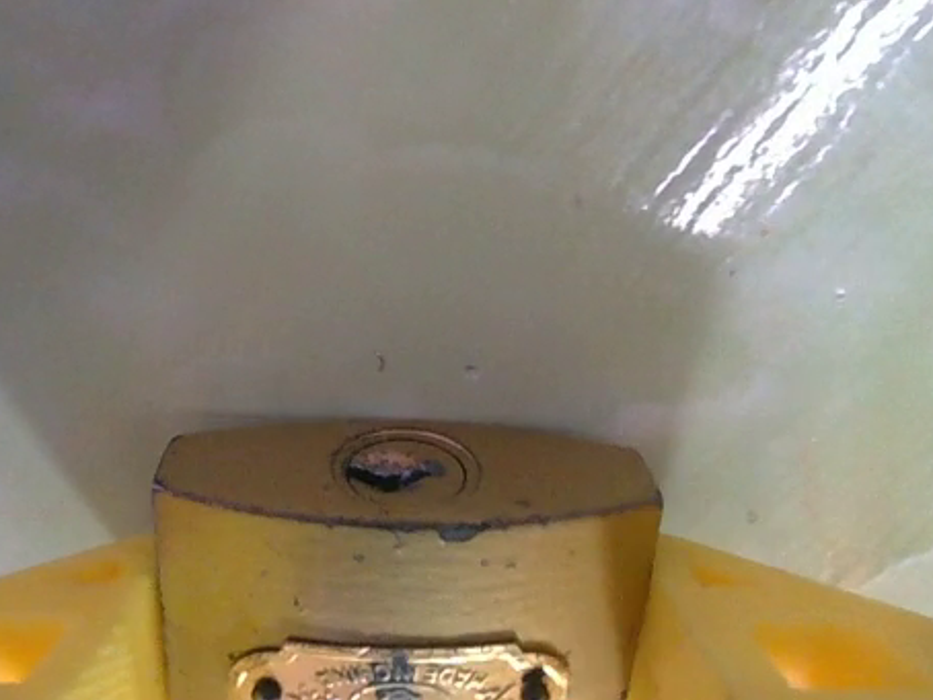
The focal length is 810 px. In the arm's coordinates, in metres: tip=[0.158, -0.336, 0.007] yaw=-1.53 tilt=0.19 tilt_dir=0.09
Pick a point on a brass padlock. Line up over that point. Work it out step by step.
Brass padlock: pixel (385, 590)
Where the gripper would land: (401, 522)
Offset right in the picture ~ -0.002 m
Offset up in the picture ~ 0.008 m (measured parallel to the ground, though from here the point appears below the landing spot)
Picture right, in the arm's axes = (cos(yaw), sin(yaw)) = (cos(-1.53), sin(-1.53)) = (0.041, -0.999)
Picture up, in the arm's axes = (-sin(yaw), cos(yaw)) = (0.999, 0.041)
Move = offset right * picture right + offset up * picture up = -0.002 * (0.041, -0.999) + 0.008 * (0.999, 0.041) = (0.008, 0.002) m
New position = tip + move = (0.158, -0.336) + (0.008, 0.002) = (0.166, -0.334) m
Distance to move = sqrt(0.008**2 + 0.002**2) = 0.008 m
Lined up to begin with (within 0.02 m)? 0.008 < 0.02, so yes
